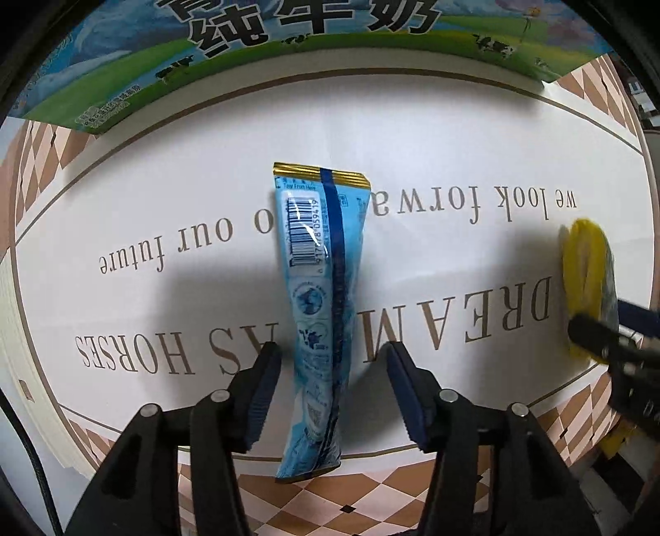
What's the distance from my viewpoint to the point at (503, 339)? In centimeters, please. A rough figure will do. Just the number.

12

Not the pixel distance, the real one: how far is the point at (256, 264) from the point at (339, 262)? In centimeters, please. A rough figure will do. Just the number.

4

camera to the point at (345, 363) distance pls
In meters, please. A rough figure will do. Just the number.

0.10

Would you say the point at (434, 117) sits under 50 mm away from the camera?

no

